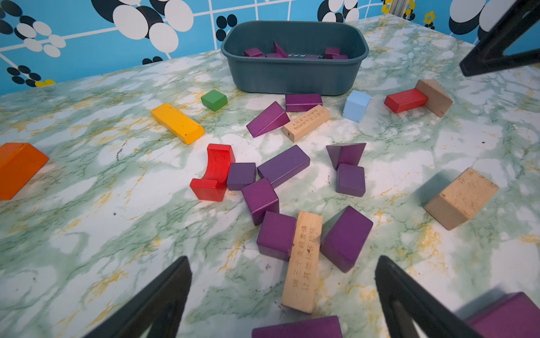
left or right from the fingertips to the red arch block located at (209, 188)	left
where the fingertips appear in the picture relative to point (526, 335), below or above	above
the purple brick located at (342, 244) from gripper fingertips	93 millimetres
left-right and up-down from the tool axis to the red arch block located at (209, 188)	72 millimetres left / 26 millimetres down
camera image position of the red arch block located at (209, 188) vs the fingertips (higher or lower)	higher
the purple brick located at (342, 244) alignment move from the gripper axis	56 millimetres right / 51 millimetres down
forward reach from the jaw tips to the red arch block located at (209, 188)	99 millimetres
